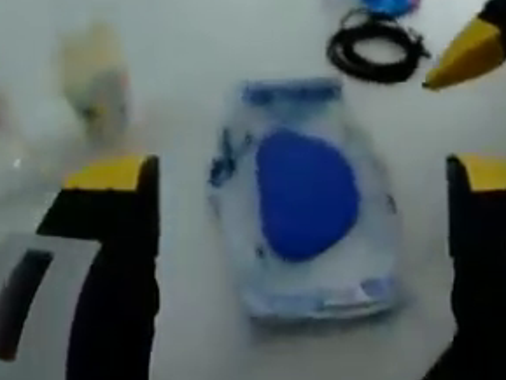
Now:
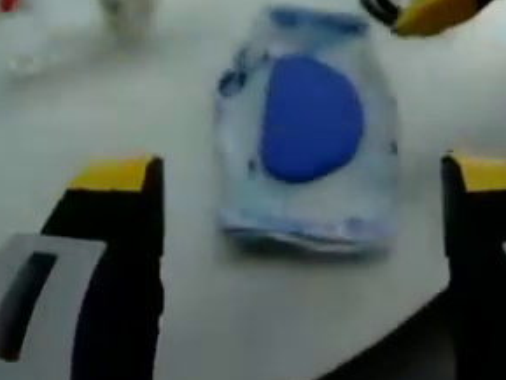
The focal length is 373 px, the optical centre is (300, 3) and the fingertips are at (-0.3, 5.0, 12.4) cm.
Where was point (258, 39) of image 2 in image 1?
[237, 120]
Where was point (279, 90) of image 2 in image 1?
[268, 171]
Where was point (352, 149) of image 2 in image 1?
[353, 216]
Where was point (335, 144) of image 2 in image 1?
[334, 215]
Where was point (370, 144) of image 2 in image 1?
[368, 207]
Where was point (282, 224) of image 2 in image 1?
[299, 301]
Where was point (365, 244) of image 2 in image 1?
[381, 303]
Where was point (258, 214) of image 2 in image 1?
[275, 297]
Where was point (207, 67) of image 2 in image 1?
[194, 158]
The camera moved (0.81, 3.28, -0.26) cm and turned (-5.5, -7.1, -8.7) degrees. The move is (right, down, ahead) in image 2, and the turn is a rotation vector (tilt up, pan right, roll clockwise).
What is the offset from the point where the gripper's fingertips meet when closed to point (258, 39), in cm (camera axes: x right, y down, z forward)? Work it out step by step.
In image 1: (237, 120)
Lens distortion: too large to triangulate
Depth by eye ≈ 31.1 cm
Right of the camera = (x − centre x) × depth / focal length = (258 − 300) × 31.1 / 373 = -3.5 cm
Down from the camera = (y − centre y) × depth / focal length = (39 − 3) × 31.1 / 373 = 3.0 cm
From the fingertips = (right, down, depth) − fingertips = (-3.5, 3.0, 31.1) − (-0.3, 5.0, 12.4) = (-3.2, -2.0, 18.7) cm
If I closed now, would that point be between the fingertips? no
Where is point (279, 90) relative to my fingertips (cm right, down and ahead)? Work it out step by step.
In image 1: (268, 171)
Lens distortion: too large to triangulate
Depth by eye ≈ 27.3 cm
Right of the camera = (x − centre x) × depth / focal length = (279 − 300) × 27.3 / 373 = -1.5 cm
Down from the camera = (y − centre y) × depth / focal length = (90 − 3) × 27.3 / 373 = 6.4 cm
From the fingertips = (right, down, depth) − fingertips = (-1.5, 6.4, 27.3) − (-0.3, 5.0, 12.4) = (-1.2, 1.4, 14.9) cm
If I closed now, would that point be between the fingertips? no
